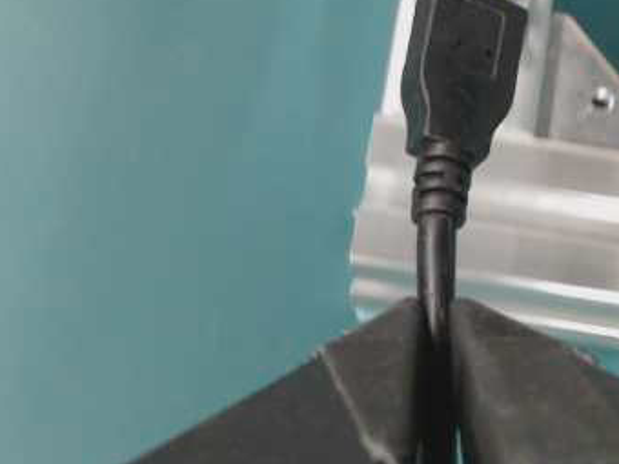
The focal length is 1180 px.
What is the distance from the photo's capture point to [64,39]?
268 millimetres

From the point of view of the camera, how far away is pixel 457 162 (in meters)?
0.152

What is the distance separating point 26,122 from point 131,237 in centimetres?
3.6

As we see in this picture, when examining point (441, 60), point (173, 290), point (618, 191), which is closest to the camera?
point (441, 60)

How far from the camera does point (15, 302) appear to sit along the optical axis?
247mm

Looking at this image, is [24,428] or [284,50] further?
[284,50]

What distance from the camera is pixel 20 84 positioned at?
26.4 centimetres

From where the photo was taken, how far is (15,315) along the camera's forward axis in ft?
0.806

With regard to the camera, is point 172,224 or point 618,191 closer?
point 618,191

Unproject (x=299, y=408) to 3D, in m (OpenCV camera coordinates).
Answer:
(-0.001, 0.017, 0.111)

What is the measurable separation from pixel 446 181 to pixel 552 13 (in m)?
0.098

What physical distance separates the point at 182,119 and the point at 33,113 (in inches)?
1.26

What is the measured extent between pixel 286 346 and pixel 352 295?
0.057ft

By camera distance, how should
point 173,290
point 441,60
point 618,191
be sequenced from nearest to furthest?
1. point 441,60
2. point 618,191
3. point 173,290

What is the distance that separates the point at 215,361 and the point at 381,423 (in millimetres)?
136

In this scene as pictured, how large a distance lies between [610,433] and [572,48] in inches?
5.78

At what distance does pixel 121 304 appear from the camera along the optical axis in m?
0.246

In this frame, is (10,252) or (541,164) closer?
(541,164)

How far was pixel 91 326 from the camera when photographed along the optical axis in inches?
9.61

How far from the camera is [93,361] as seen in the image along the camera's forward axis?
0.242 metres

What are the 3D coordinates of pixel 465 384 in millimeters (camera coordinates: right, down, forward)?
(17, 17, 127)

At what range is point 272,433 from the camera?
4.10 inches

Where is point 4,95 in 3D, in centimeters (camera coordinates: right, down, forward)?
(-6.6, -2.9, 26.3)
